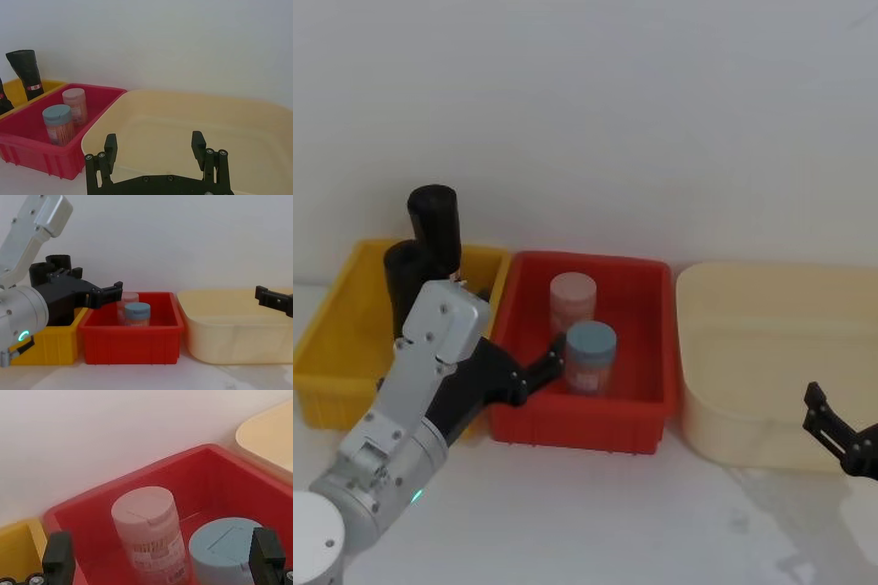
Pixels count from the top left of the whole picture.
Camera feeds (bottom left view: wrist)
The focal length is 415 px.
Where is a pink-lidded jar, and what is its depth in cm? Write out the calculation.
Position in the image: (149, 540)
Edge pixels: (124, 549), (181, 534)
Size in pixels = √((181 - 124)² + (549 - 534)²) = 59 px
Real size ≈ 4.6 cm
Depth = focal length · real size / size in pixels = 415 · 4.6 / 59 = 32.4 cm
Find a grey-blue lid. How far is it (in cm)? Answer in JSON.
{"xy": [227, 582], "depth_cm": 24.5}
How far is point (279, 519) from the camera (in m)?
0.331
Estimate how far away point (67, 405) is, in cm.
34.9
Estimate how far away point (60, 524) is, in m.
0.373
